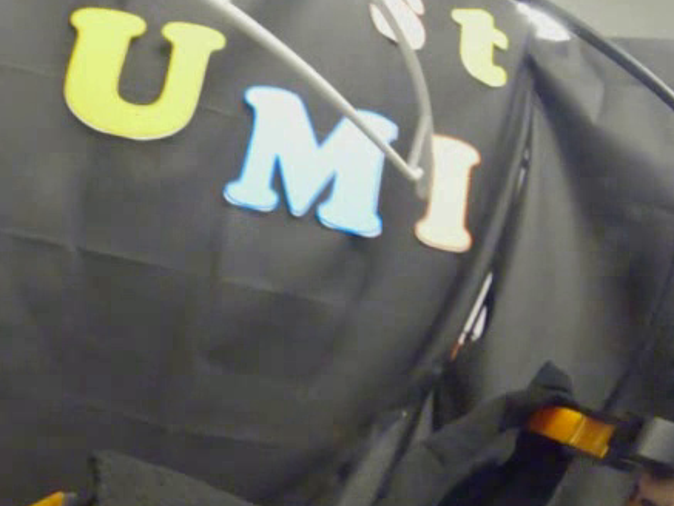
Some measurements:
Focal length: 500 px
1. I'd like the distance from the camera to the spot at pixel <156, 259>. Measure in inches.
38.6
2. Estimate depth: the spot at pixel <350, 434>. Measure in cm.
130.7
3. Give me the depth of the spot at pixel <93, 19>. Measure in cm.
84.0
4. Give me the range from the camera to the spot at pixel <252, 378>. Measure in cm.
112.4
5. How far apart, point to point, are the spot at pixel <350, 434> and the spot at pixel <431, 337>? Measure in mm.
362
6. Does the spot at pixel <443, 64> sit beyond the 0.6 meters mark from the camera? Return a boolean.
True
